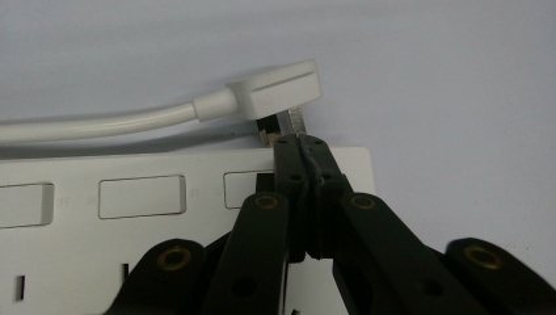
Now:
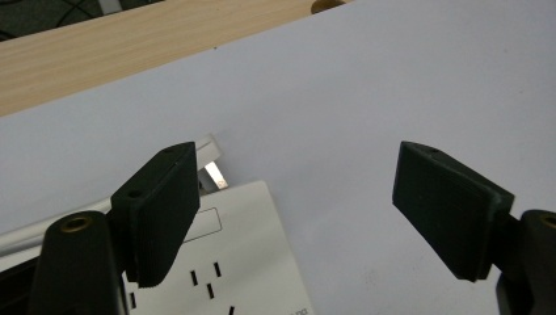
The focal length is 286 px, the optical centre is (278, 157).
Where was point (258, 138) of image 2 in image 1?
[354, 85]
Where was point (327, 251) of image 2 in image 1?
hidden
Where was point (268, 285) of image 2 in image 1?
hidden
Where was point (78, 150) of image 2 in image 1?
[108, 29]
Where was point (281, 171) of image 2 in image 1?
[373, 138]
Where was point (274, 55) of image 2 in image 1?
out of view
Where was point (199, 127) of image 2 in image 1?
[280, 47]
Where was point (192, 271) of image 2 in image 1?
hidden
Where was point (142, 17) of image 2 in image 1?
out of view
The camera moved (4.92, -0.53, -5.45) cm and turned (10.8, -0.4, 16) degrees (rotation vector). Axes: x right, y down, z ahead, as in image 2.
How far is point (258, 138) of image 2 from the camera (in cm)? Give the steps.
Same point in image 1: (354, 85)
Lens distortion: small
With the camera's turn undone = (354, 85) rotated by (-10.8, 0.4, -16) degrees = (339, 122)
Shift in x = 339 - 258 = 81 px
Pixels from centre = 339 - 278 = 61 px
Depth = (focal length · move right - pixels from centre · move ahead) / shift = (286 · 4.92 - 61 · (-5.45)) / 81 = (1407.12 - (-332.45)) / 81 = 1739.57 / 81 = 21.5 cm
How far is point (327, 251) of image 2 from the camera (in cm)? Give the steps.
Same point in image 1: hidden, so can't triangulate
Depth ≈ 18.8 cm
